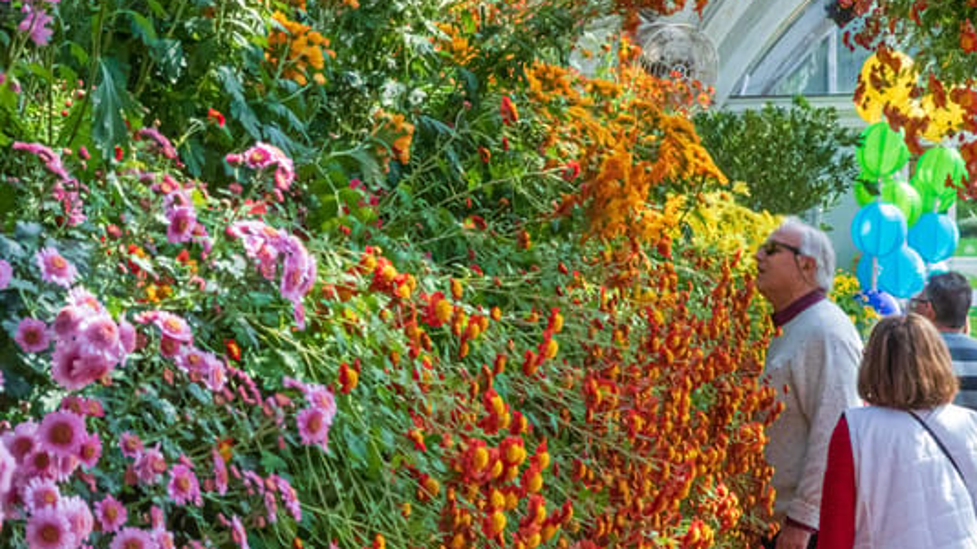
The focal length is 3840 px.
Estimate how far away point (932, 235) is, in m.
20.267
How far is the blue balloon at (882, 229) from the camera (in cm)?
1871.8
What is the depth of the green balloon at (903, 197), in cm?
2011.2
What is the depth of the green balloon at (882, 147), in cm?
1977.7
